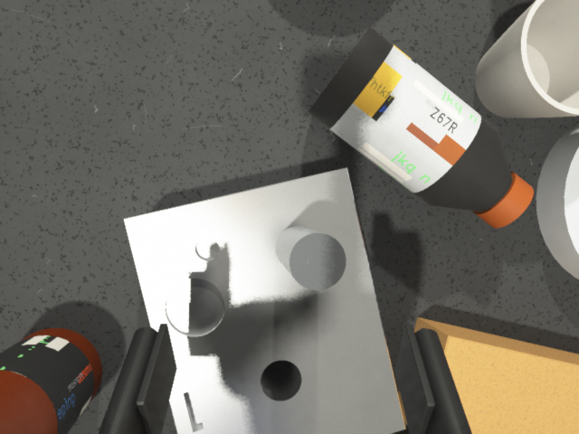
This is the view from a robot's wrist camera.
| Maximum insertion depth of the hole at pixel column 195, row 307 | 3 mm |
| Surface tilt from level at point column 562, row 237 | 90 degrees |
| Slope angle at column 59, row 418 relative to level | 89 degrees |
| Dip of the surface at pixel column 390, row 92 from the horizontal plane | 7 degrees |
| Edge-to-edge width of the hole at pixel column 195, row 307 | 27 mm |
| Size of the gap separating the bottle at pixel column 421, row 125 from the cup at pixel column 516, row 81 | 17 mm |
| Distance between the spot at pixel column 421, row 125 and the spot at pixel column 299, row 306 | 105 mm |
